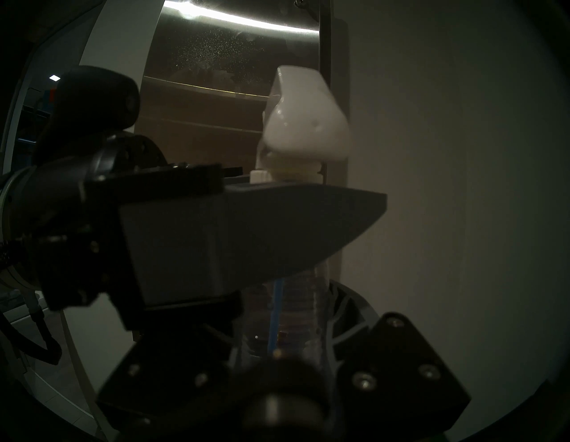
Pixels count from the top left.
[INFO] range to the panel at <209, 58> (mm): 315
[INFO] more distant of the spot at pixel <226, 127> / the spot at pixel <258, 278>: spot at pixel <226, 127>
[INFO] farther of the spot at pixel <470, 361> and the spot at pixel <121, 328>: spot at pixel <121, 328>
